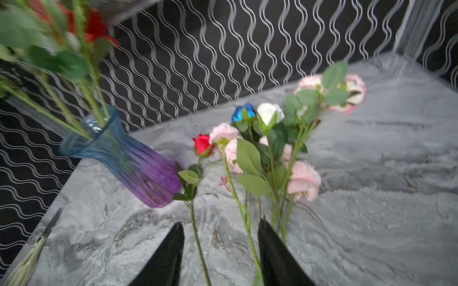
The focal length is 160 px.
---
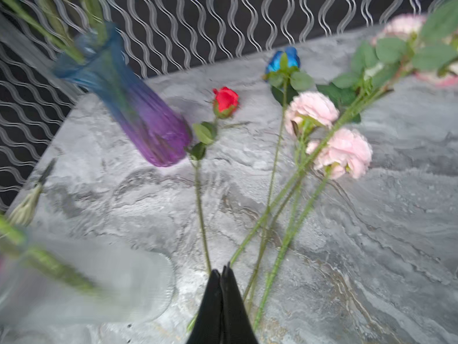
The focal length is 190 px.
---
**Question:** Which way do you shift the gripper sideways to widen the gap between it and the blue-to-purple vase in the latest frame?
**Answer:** right

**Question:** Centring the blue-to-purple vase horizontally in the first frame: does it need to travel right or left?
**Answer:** right

